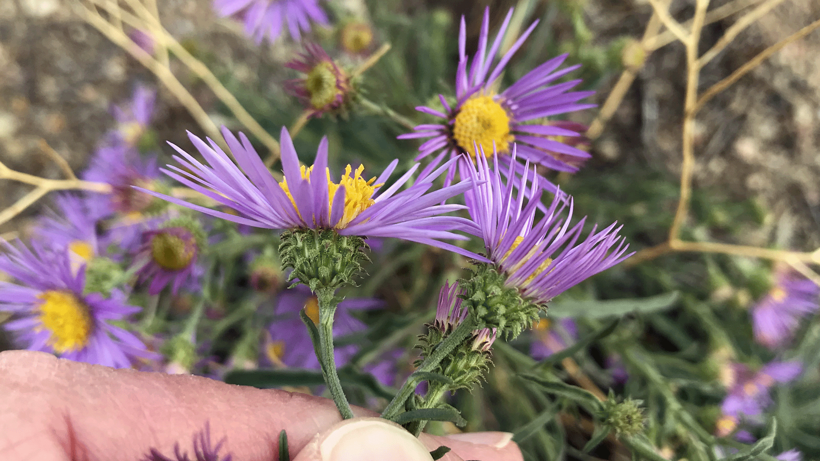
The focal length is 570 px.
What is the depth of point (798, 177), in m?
0.15
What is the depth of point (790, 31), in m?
0.14
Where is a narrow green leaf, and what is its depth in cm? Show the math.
Position in the image: (612, 306)
Opposite edges: (549, 311), (677, 298)
Size in the image = √((677 − 549)² + (311 − 298)²) = 129 px
Physical size ≈ 2.4 cm
Distance from the camera = focal length × physical size / size in the image = 570 × 2.4 / 129 = 10.6 cm
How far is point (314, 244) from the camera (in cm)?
6.3
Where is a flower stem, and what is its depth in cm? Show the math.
Position in the image: (327, 348)
Opposite edges: (320, 288), (344, 418)
Size in the image = √((344 − 320)² + (418 − 288)²) = 132 px
Physical size ≈ 1.5 cm
Distance from the camera = focal length × physical size / size in the image = 570 × 1.5 / 132 = 6.5 cm
